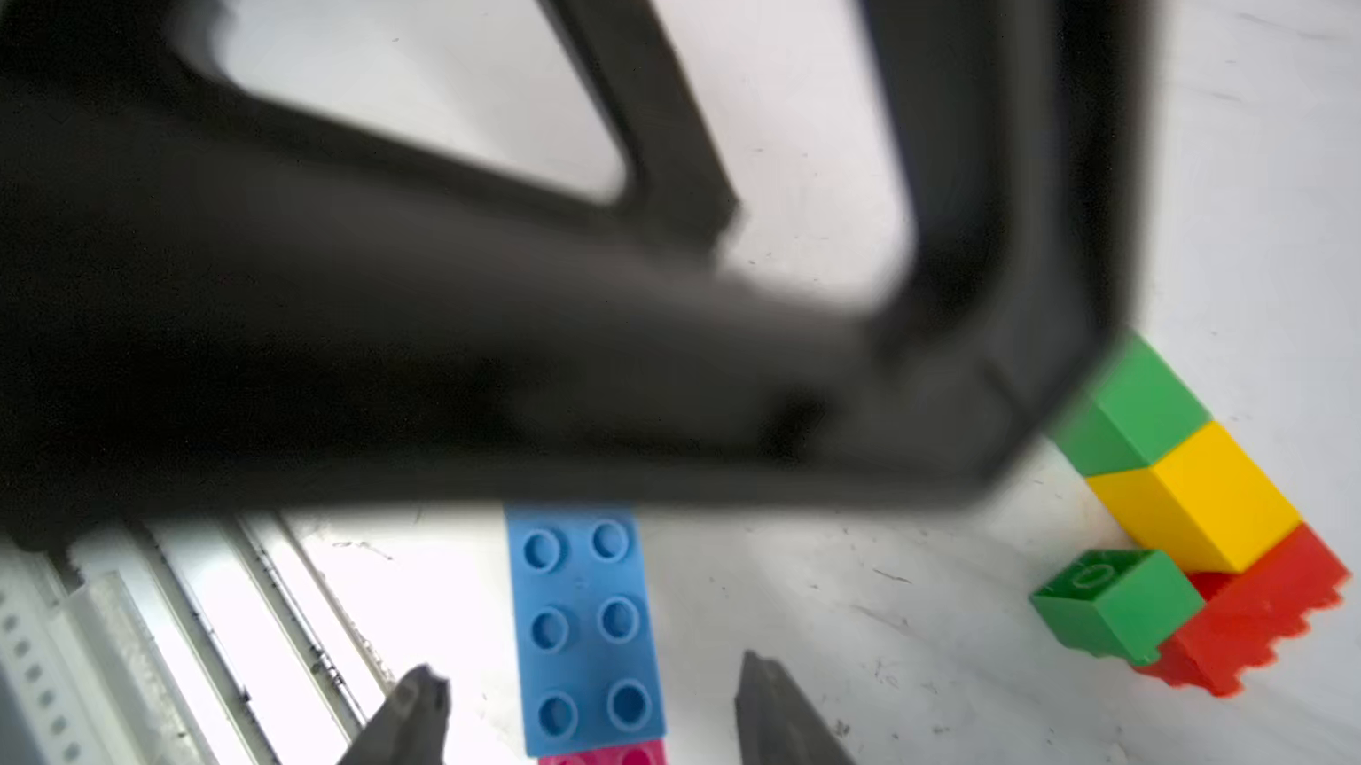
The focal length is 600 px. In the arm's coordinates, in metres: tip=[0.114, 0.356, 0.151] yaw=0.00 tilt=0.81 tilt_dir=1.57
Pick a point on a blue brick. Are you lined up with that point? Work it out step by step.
Blue brick: pixel (576, 562)
Where the gripper would land if lowered vertically: (595, 661)
Offset right in the picture ≈ -0.004 m
Offset up in the picture ≈ 0.019 m
Picture right, in the arm's axes = (cos(yaw), sin(yaw)) = (cos(0.00), sin(0.00)) = (1.000, 0.000)
Picture up, in the arm's axes = (-sin(yaw), cos(yaw)) = (0.000, 1.000)
Move = offset right × picture right + offset up × picture up = -0.004 × (1.000, 0.000) + 0.019 × (0.000, 1.000) = (-0.004, 0.019) m
Target = tip + move = (0.114, 0.356) + (-0.004, 0.019) = (0.110, 0.375) m
Length of the move = √((-0.004)² + 0.019²) = 0.019 m
Lined up (within 0.02 m)? 0.019 < 0.02, so yes
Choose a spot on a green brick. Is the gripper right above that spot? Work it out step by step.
Green brick: pixel (1121, 599)
Where the gripper would land if lowered vertically: (595, 661)
Offset right in the picture ≈ 0.175 m
Offset up in the picture ≈ 0.011 m
Picture right, in the arm's axes = (cos(yaw), sin(yaw)) = (cos(0.00), sin(0.00)) = (1.000, 0.000)
Picture up, in the arm's axes = (-sin(yaw), cos(yaw)) = (0.000, 1.000)
Move = offset right × picture right + offset up × picture up = 0.175 × (1.000, 0.000) + 0.011 × (0.000, 1.000) = (0.175, 0.011) m
Target = tip + move = (0.114, 0.356) + (0.175, 0.011) = (0.289, 0.367) m
Length of the move = √(0.175² + 0.011²) = 0.175 m
Lined up (within 0.02 m)? 0.175 ≥ 0.02, so no
